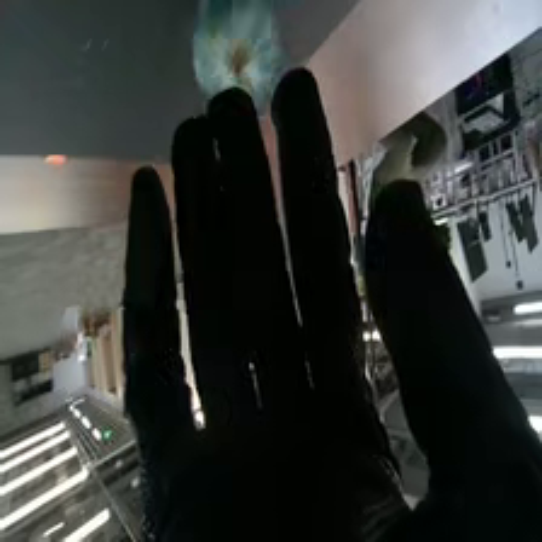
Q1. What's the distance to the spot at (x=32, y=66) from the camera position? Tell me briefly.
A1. The spot at (x=32, y=66) is at a depth of 14.8 cm.

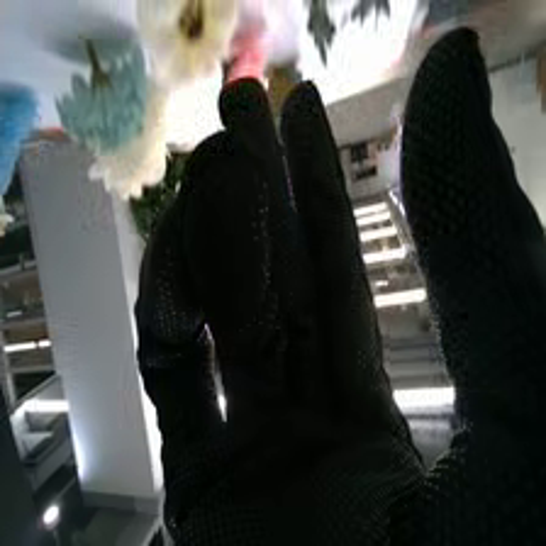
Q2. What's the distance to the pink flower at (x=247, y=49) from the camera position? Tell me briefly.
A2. The pink flower at (x=247, y=49) is at a depth of 19.0 cm.

